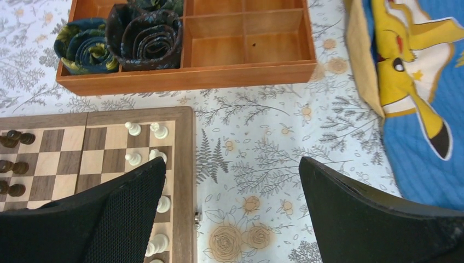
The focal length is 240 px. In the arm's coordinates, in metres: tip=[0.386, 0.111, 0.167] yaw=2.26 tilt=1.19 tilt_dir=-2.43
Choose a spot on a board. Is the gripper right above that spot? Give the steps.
Board: pixel (79, 148)
Going straight down, the gripper lands at: (242, 188)
Offset right in the picture ~ -0.210 m
Offset up in the picture ~ 0.049 m
Picture right, in the arm's axes = (cos(yaw), sin(yaw)) = (cos(2.26), sin(2.26)) = (-0.636, 0.772)
Picture up, in the arm's axes = (-sin(yaw), cos(yaw)) = (-0.772, -0.636)
Move = offset right * picture right + offset up * picture up = -0.210 * (-0.636, 0.772) + 0.049 * (-0.772, -0.636) = (0.096, -0.193) m
Goal = tip + move = (0.386, 0.111) + (0.096, -0.193) = (0.482, -0.082) m
Distance to move = sqrt(0.096**2 + (-0.193)**2) = 0.216 m
Lined up (within 0.02 m)? 0.216 >= 0.02, so no
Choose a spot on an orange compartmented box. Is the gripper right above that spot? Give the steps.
Orange compartmented box: pixel (229, 35)
Going straight down, the gripper lands at: (242, 188)
Offset right in the picture ~ -0.017 m
Offset up in the picture ~ 0.231 m
Picture right, in the arm's axes = (cos(yaw), sin(yaw)) = (cos(2.26), sin(2.26)) = (-0.636, 0.772)
Picture up, in the arm's axes = (-sin(yaw), cos(yaw)) = (-0.772, -0.636)
Move = offset right * picture right + offset up * picture up = -0.017 * (-0.636, 0.772) + 0.231 * (-0.772, -0.636) = (-0.168, -0.160) m
Goal = tip + move = (0.386, 0.111) + (-0.168, -0.160) = (0.218, -0.049) m
Distance to move = sqrt((-0.168)**2 + (-0.160)**2) = 0.232 m
Lined up (within 0.02 m)? 0.232 >= 0.02, so no
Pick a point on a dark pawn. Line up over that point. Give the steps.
Dark pawn: pixel (16, 190)
Going straight down, the gripper lands at: (242, 188)
Offset right in the picture ~ -0.275 m
Offset up in the picture ~ -0.004 m
Picture right, in the arm's axes = (cos(yaw), sin(yaw)) = (cos(2.26), sin(2.26)) = (-0.636, 0.772)
Picture up, in the arm's axes = (-sin(yaw), cos(yaw)) = (-0.772, -0.636)
Move = offset right * picture right + offset up * picture up = -0.275 * (-0.636, 0.772) + (-0.004) * (-0.772, -0.636) = (0.178, -0.210) m
Goal = tip + move = (0.386, 0.111) + (0.178, -0.210) = (0.564, -0.099) m
Distance to move = sqrt(0.178**2 + (-0.210)**2) = 0.275 m
Already lined up (within 0.02 m)? 0.275 >= 0.02, so no
